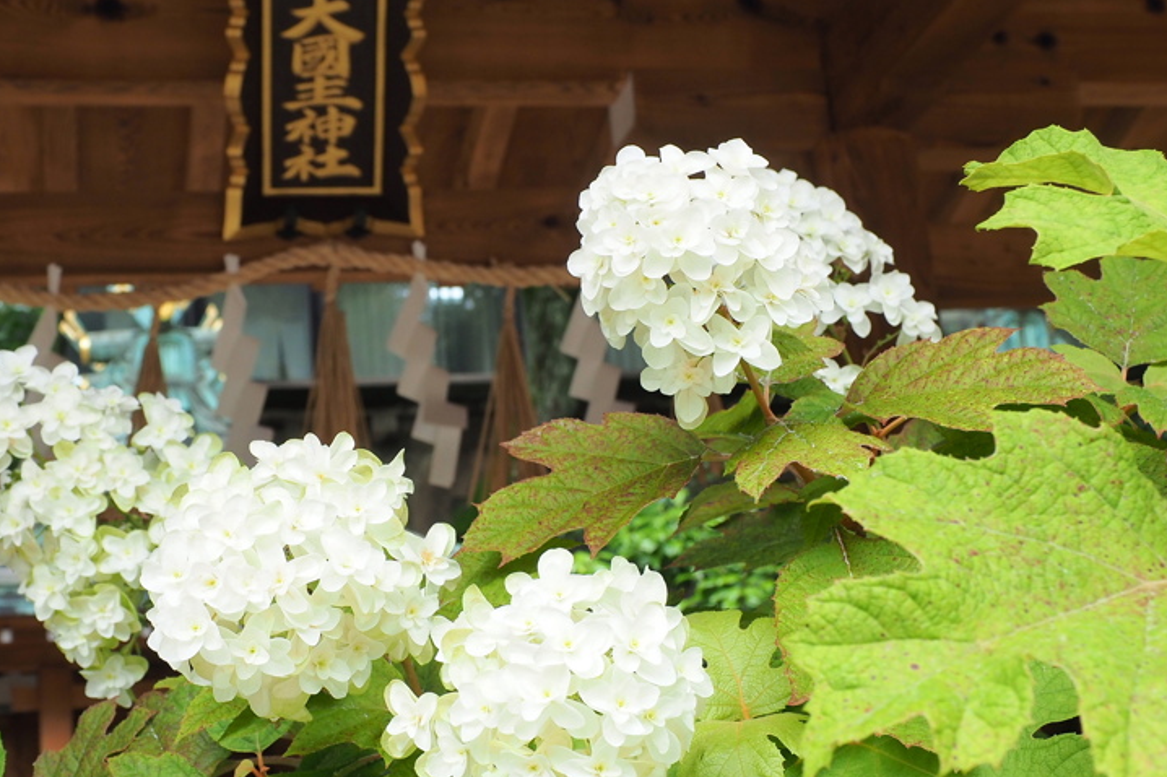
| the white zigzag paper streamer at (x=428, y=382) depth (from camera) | 13 ft |
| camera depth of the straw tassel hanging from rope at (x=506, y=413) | 13 ft |
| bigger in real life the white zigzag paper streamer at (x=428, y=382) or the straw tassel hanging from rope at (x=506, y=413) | the white zigzag paper streamer |
